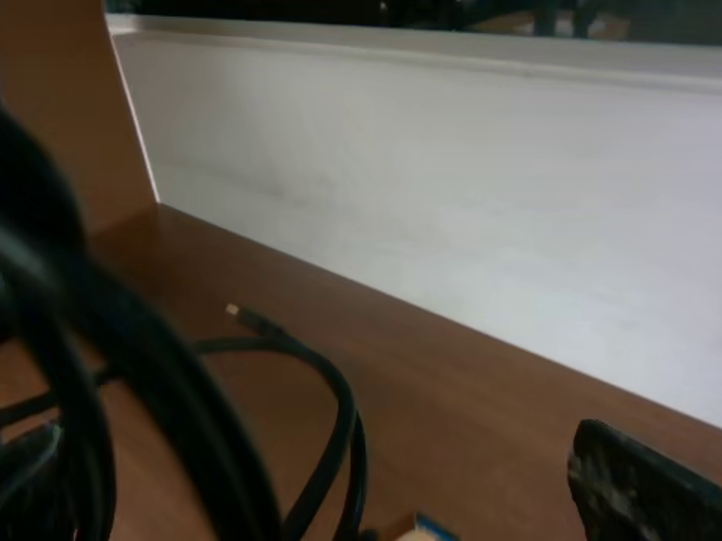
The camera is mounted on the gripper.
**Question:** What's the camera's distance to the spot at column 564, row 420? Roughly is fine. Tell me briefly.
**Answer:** Roughly 598 mm from the viewpoint.

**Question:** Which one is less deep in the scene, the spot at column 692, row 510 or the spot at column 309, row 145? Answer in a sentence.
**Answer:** It looks like the spot at column 692, row 510 is nearer.

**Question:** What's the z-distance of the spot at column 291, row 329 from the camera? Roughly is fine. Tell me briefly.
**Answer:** Depth: 743 mm.

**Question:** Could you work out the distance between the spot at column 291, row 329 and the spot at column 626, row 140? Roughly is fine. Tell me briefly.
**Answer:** Approximately 497 mm.

